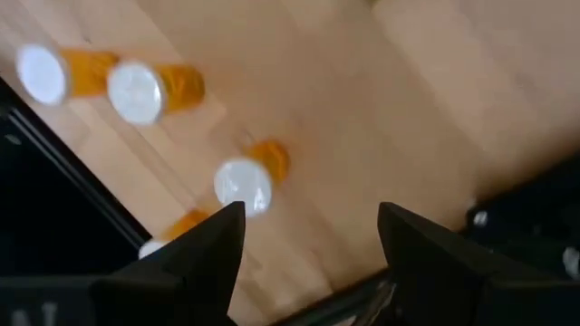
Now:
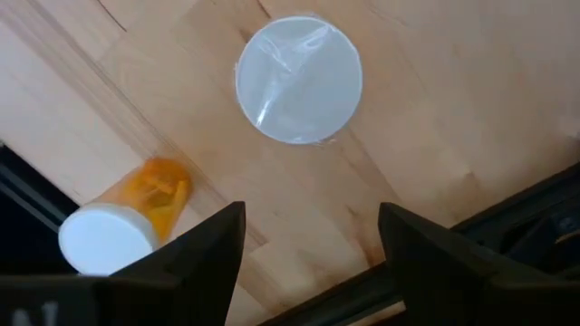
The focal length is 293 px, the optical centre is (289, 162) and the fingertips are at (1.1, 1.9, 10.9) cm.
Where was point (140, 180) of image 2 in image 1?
[185, 224]
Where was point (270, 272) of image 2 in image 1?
[266, 289]
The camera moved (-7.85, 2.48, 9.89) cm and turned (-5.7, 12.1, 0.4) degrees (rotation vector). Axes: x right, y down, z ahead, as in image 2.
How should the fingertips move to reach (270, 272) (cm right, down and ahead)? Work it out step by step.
Match in image 1: (266, 289)
Lens distortion: small
Without the rotation = (266, 289) rotated by (5.7, -12.1, -0.4) degrees = (205, 260)
Disparity in x = 205 − 270 = -65 px
Pixels from centre = 205 − 289 = -84 px
Depth = (focal length × move right − pixels from centre × move ahead) ÷ disparity = (293 × (-7.85) − (-84) × 9.89) ÷ (-65) = (-2300.05 − (-830.76)) ÷ (-65) = -1469.29 ÷ (-65) = 22.6 cm
Right of the camera = (x − centre x) × depth ÷ focal length = (270 − 289) × 22.6 ÷ 293 = -1.5 cm
Down from the camera = (y − centre y) × depth ÷ focal length = (272 − 162) × 22.6 ÷ 293 = 8.5 cm
From the fingertips = (right, down, depth) − fingertips = (-1.5, 8.5, 22.6) − (1.1, 1.9, 10.9) = (-2.6, 6.6, 11.7) cm
Between the fingers? no
